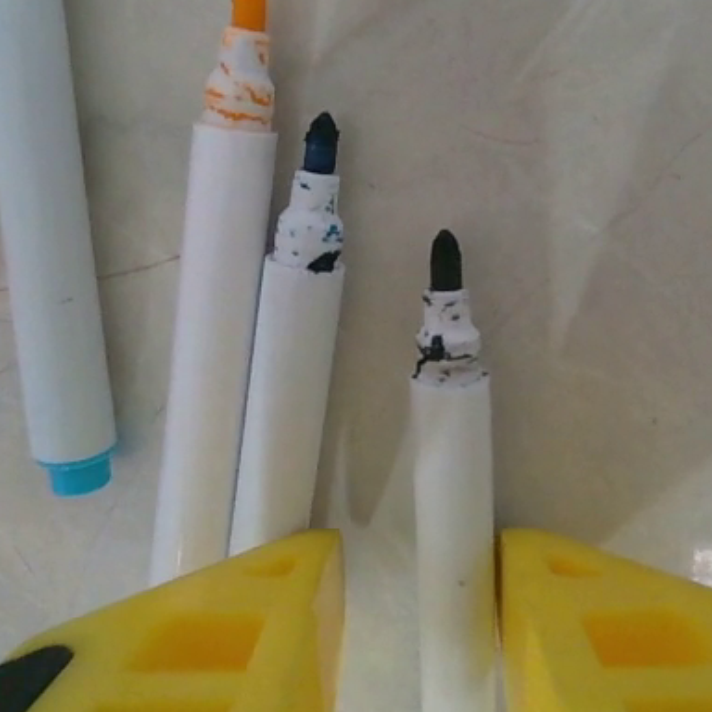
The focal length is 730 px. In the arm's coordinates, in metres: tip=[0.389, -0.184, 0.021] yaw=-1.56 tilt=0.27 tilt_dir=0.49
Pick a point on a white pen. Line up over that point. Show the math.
White pen: at (451, 382)
Where the gripper would land: (420, 569)
Gap right in the picture ≈ 0.004 m
Gap up in the picture ≈ 0.027 m
Picture right, in the arm's axes = (cos(yaw), sin(yaw)) = (cos(-1.56), sin(-1.56)) = (0.011, -1.000)
Picture up, in the arm's axes = (-sin(yaw), cos(yaw)) = (1.000, 0.011)
Move = gap right × picture right + gap up × picture up = 0.004 × (0.011, -1.000) + 0.027 × (1.000, 0.011) = (0.027, -0.004) m
Goal = tip + move = (0.389, -0.184) + (0.027, -0.004) = (0.416, -0.188) m
Length of the move = √(0.027² + (-0.004)²) = 0.027 m
Lined up to begin with (within 0.02 m)? 0.027 ≥ 0.02, so no
